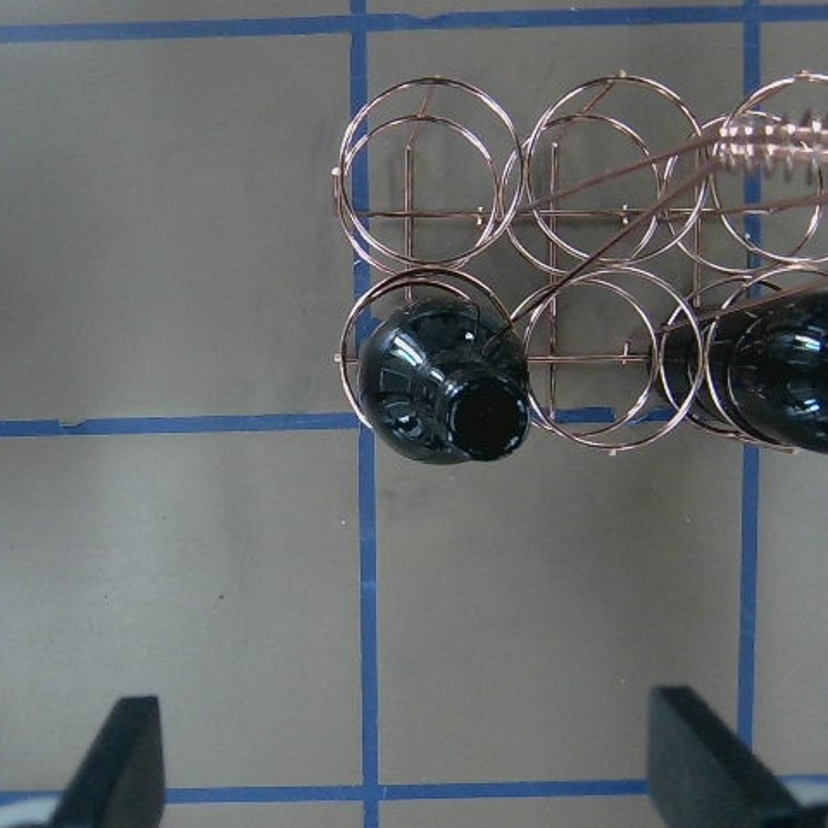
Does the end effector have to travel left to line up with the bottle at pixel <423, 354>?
No.
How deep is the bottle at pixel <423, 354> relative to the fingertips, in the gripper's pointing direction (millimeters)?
163 mm.
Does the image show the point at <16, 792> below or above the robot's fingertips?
Below.
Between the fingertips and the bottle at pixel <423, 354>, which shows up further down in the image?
The fingertips.
